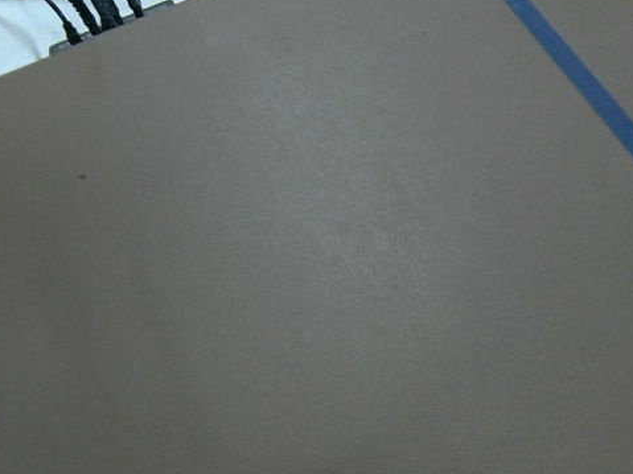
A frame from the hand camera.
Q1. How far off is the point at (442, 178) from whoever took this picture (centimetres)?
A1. It's 25.2 centimetres away.

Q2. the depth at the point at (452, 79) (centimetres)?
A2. The depth is 27.5 centimetres.

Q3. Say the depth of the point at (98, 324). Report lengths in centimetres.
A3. I'd estimate 23.7 centimetres.

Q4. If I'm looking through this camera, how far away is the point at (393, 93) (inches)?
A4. Roughly 10.8 inches.

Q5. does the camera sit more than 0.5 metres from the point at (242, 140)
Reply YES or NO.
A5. NO.

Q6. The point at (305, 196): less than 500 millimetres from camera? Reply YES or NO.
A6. YES.

